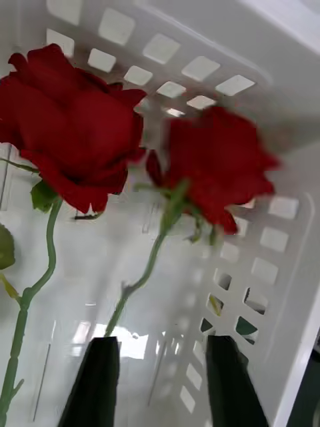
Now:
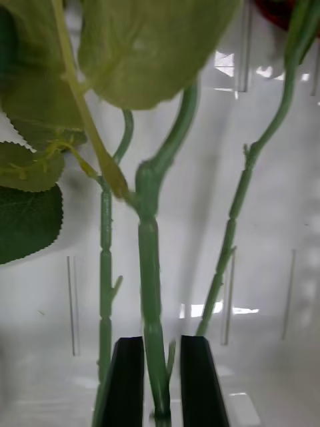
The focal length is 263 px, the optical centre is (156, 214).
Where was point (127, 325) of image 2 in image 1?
[21, 401]
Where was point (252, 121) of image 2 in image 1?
[148, 253]
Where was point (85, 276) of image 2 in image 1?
out of view
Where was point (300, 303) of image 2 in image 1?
[164, 379]
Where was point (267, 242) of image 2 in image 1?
[146, 336]
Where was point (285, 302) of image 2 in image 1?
[153, 378]
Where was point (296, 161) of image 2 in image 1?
[174, 282]
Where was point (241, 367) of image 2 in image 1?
out of view
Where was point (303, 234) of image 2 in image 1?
[173, 331]
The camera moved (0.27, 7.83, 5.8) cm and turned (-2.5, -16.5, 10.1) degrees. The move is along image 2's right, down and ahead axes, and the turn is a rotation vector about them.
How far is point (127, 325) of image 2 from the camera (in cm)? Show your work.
Same point in image 1: (21, 401)
Lens distortion: small
With the camera's turn undone = (21, 401) rotated by (2.5, 16.5, -10.1) degrees = (138, 383)
Shift in y = 383 - 325 = 58 px
Pixels from centre = 383 - 214 = 169 px
Depth = (focal length * move down - pixels from centre * move ahead) / shift = (263 * 7.83 - 169 * 5.8) / 58 = (2059.29 - 980.2) / 58 = 1079.09 / 58 = 18.6 cm
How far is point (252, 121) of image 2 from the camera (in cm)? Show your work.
Same point in image 1: (148, 253)
Lens distortion: small
With the camera's turn undone = (148, 253) rotated by (2.5, 16.5, -10.1) degrees = (231, 237)
Shift in y = 237 - 121 = 116 px
Pixels from centre = 237 - 214 = 23 px
Depth = (focal length * move down - pixels from centre * move ahead) / shift = (263 * 7.83 - 23 * 5.8) / 116 = (2059.29 - 133.4) / 116 = 1925.89 / 116 = 16.6 cm
